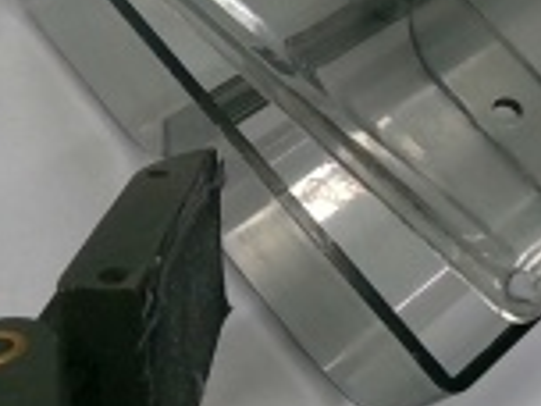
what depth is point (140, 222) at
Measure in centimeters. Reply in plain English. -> The z-distance from the camera to point (140, 222) is 9 cm.
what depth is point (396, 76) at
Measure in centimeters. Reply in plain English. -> The z-distance from the camera to point (396, 76) is 16 cm.
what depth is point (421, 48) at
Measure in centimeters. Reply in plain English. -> The z-distance from the camera to point (421, 48) is 16 cm.
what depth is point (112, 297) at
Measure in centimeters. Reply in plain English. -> The z-distance from the camera to point (112, 297) is 8 cm.
